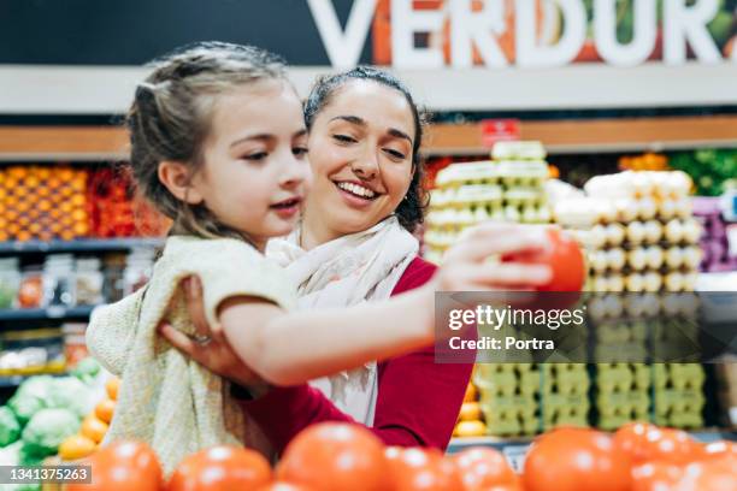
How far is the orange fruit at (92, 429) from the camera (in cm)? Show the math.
Edge pixels: (82, 421), (104, 435)
True size ≈ 9.2 cm
Apparent size = √((104 - 82)² + (435 - 421)²) = 26 px
Focal length ≈ 760 px
Distance from the camera = focal length × true size / apparent size = 760 × 9.2 / 26 = 268.9 cm
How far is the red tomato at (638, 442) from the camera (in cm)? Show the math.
Edge pixels: (617, 429), (657, 429)
True size ≈ 6.2 cm
Apparent size = 657 - 617 = 40 px
Distance from the camera = focal length × true size / apparent size = 760 × 6.2 / 40 = 117.8 cm
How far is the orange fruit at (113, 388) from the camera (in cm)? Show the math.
Edge pixels: (113, 376), (110, 399)
True size ≈ 8.0 cm
Apparent size = √((113 - 110)² + (399 - 376)²) = 23 px
Distance from the camera = focal length × true size / apparent size = 760 × 8.0 / 23 = 264.3 cm
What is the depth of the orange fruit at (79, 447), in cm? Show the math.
Edge pixels: (58, 455), (96, 445)
True size ≈ 13.7 cm
Apparent size = √((96 - 58)² + (455 - 445)²) = 39 px
Distance from the camera = focal length × true size / apparent size = 760 × 13.7 / 39 = 267.0 cm
